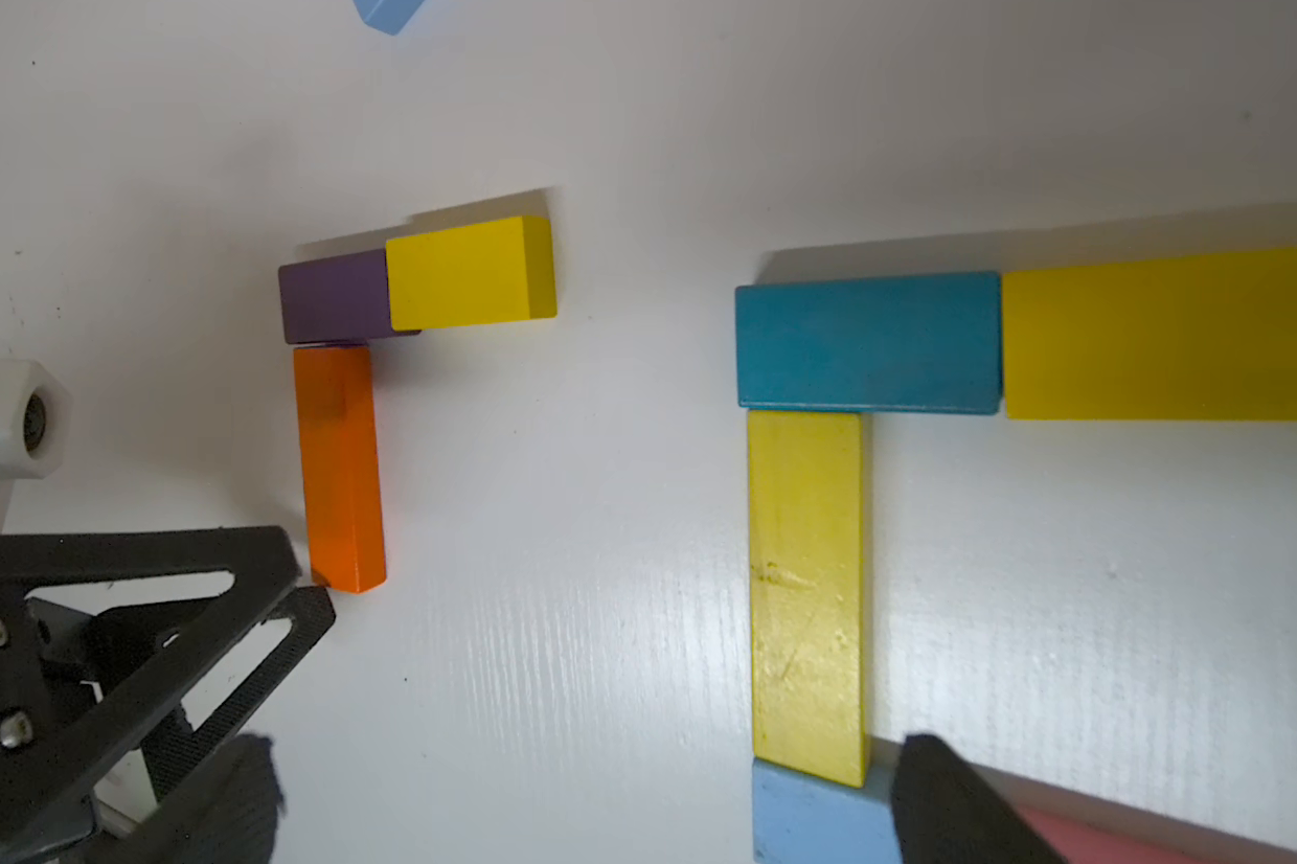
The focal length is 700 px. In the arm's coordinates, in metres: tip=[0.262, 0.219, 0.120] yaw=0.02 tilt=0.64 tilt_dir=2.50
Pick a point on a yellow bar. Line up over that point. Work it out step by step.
Yellow bar: pixel (806, 450)
Where the gripper would land: (779, 565)
Error right in the image ≈ 0.007 m
Error up in the image ≈ 0.029 m
Image right, in the arm's axes = (cos(yaw), sin(yaw)) = (cos(0.02), sin(0.02)) = (1.000, 0.020)
Image up, in the arm's axes = (-sin(yaw), cos(yaw)) = (-0.020, 1.000)
Move = error right · image right + error up · image up = 0.007 · (1.000, 0.020) + 0.029 · (-0.020, 1.000) = (0.006, 0.029) m
Goal = tip + move = (0.262, 0.219) + (0.006, 0.029) = (0.268, 0.248) m
Distance to move = √(0.006² + 0.029²) = 0.030 m
Lined up before moving (within 0.02 m)? 0.030 ≥ 0.02, so no
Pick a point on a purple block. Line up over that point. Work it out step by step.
Purple block: pixel (332, 293)
Where the gripper would land: (779, 565)
Error right in the image ≈ -0.165 m
Error up in the image ≈ 0.068 m
Image right, in the arm's axes = (cos(yaw), sin(yaw)) = (cos(0.02), sin(0.02)) = (1.000, 0.020)
Image up, in the arm's axes = (-sin(yaw), cos(yaw)) = (-0.020, 1.000)
Move = error right · image right + error up · image up = -0.165 · (1.000, 0.020) + 0.068 · (-0.020, 1.000) = (-0.166, 0.065) m
Goal = tip + move = (0.262, 0.219) + (-0.166, 0.065) = (0.096, 0.284) m
Distance to move = √((-0.166)² + 0.065²) = 0.178 m
Lined up before moving (within 0.02 m)? 0.178 ≥ 0.02, so no
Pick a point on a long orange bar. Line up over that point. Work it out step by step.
Long orange bar: pixel (332, 371)
Where the gripper would land: (779, 565)
Error right in the image ≈ -0.167 m
Error up in the image ≈ 0.041 m
Image right, in the arm's axes = (cos(yaw), sin(yaw)) = (cos(0.02), sin(0.02)) = (1.000, 0.020)
Image up, in the arm's axes = (-sin(yaw), cos(yaw)) = (-0.020, 1.000)
Move = error right · image right + error up · image up = -0.167 · (1.000, 0.020) + 0.041 · (-0.020, 1.000) = (-0.168, 0.038) m
Goal = tip + move = (0.262, 0.219) + (-0.168, 0.038) = (0.094, 0.257) m
Distance to move = √((-0.168)² + 0.038²) = 0.172 m
Lined up before moving (within 0.02 m)? 0.172 ≥ 0.02, so no
